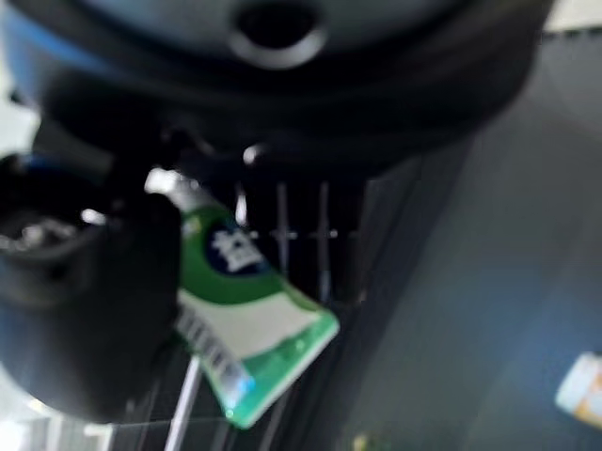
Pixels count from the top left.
Input: What depth does the camera see point (115,155) at?
Output: 5.5 cm
Input: Which is at less depth: point (184,183) or point (414,108)?
Output: Point (414,108)
Input: What depth does the camera see point (271,337) at?
Output: 7.8 cm
Input: Estimate the camera's range to point (356,284).
Output: 10.2 cm
Input: Give an estimate of the distance between point (414,108) and point (180,314).
Output: 6.9 cm
Input: Distance of point (180,314) from the lens?
Output: 7.2 cm
